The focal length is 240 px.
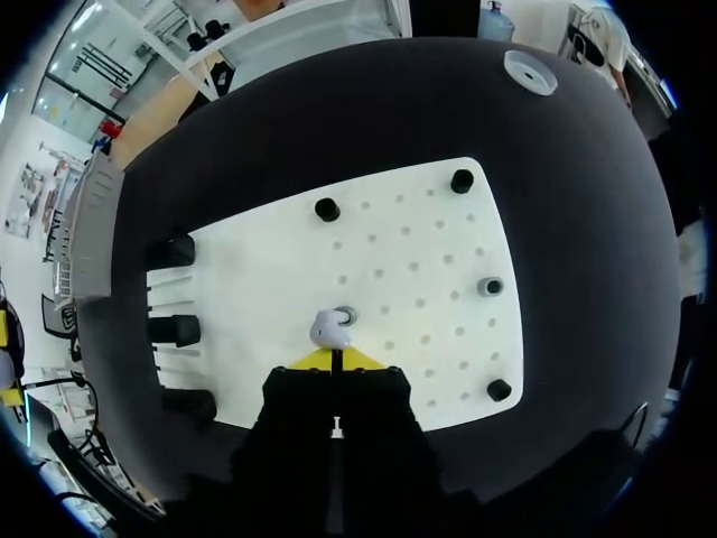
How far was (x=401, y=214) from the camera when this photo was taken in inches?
5.18

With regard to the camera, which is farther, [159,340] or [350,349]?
[159,340]

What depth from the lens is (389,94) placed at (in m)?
0.153

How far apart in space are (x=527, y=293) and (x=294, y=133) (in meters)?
0.200

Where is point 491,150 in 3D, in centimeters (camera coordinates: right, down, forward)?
(10.2, -7.7, 12.9)

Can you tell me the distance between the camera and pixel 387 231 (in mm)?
132

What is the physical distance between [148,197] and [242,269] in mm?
202

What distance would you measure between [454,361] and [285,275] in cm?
11.1

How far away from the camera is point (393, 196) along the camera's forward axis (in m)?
0.134

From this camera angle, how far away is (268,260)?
0.146 meters

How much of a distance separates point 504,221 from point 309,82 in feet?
0.662

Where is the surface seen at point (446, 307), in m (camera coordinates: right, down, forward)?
(0.055, 0.025, 0.119)

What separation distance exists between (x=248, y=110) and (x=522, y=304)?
27.9 cm

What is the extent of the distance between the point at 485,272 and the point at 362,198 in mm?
84

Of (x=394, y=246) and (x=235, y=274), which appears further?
(x=235, y=274)

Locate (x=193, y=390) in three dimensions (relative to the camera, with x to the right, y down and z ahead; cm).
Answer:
(-12.0, 10.3, 13.9)

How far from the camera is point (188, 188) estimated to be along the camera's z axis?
0.187 metres

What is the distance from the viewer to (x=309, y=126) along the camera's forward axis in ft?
0.535

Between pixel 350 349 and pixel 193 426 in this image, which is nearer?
pixel 350 349

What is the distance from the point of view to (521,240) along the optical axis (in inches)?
4.62

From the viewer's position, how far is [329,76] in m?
0.170
